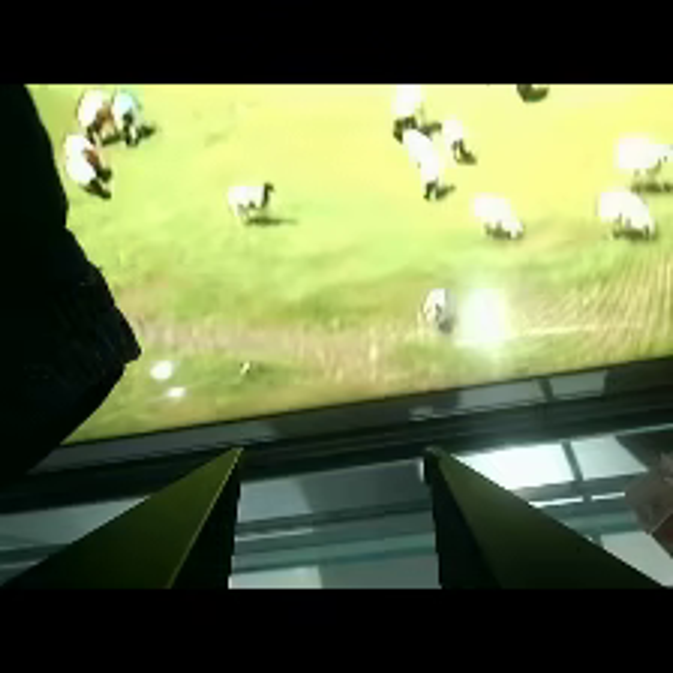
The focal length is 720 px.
depth from camera for point <464, 217>
Reply in plain English. Answer: Its depth is about 26.6 cm.
Please tell me the depth of point <322, 410> as seen from the camera. Reply in plain English. Answer: 32.1 cm, roughly.
How far away does point <419, 280> sit from the point where this was shot? Reply in plain English. Answer: The depth is 28.2 cm.
I'd like the distance from the camera to point <295, 479>. Reply in plain English. Answer: 34.4 cm.
Estimate the camera's range to point <145, 416>. Reply in plain English. Answer: It's 33.6 cm away.
Work out how far point <386, 431> is from the camera's viewpoint. Reply in plain English. Answer: About 32.2 cm.
the depth at point <407, 485>? Reply in plain English. Answer: It's about 33.7 cm away.
